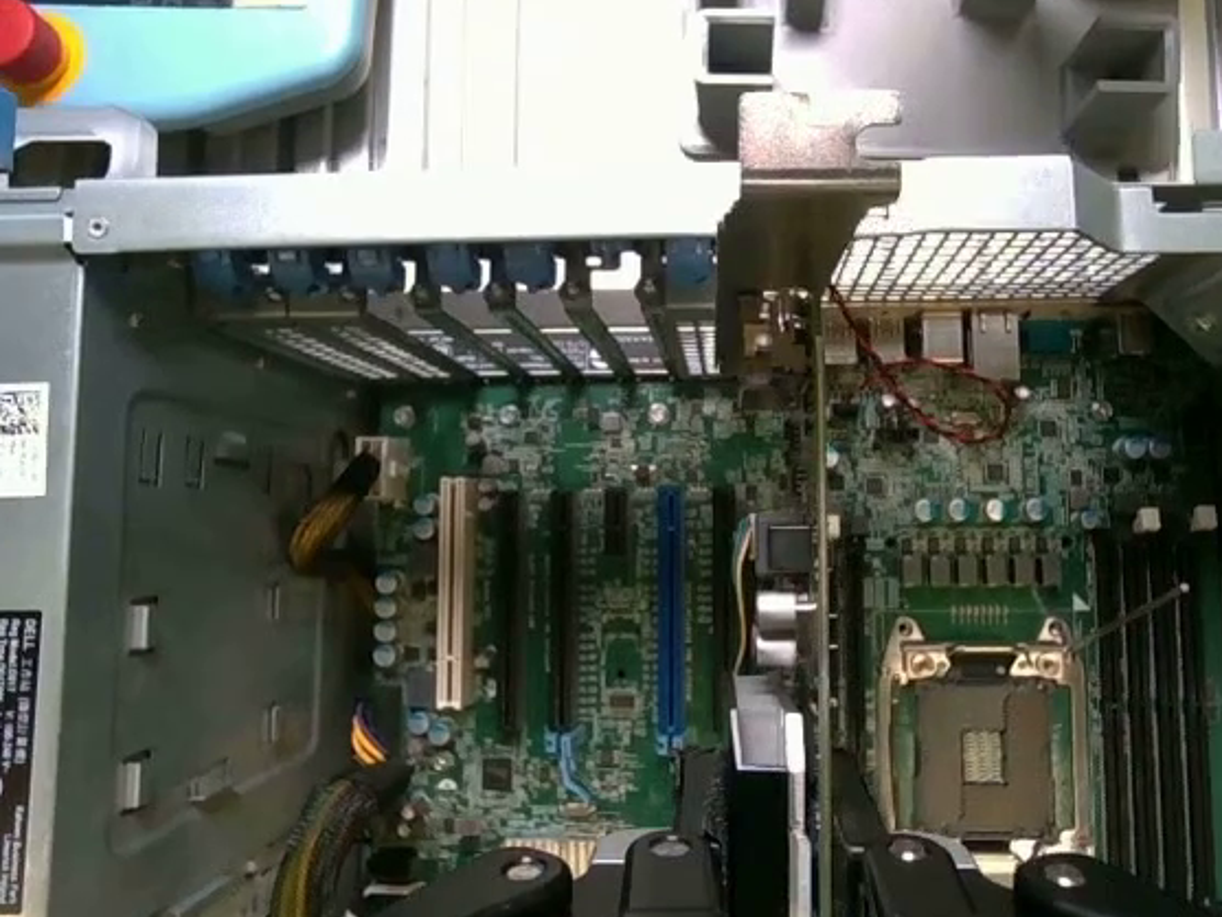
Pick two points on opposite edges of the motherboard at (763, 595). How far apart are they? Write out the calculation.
True size ~ 31.8 cm
Edges: (375, 582), (1217, 611)
Size in the image = sqrt((1217 - 375)**2 + (611 - 582)**2) = 842 px
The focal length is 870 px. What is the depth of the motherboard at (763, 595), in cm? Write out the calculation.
Distance from the camera = focal length * true size / size in the image = 870 * 31.8 / 842 = 32.9 cm
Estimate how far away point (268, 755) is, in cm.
27.3
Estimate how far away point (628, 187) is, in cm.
18.9
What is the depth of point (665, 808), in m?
0.322
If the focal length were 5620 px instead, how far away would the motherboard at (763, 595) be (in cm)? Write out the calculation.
Distance from the camera = focal length * true size / size in the image = 5620 * 31.8 / 842 = 212.3 cm
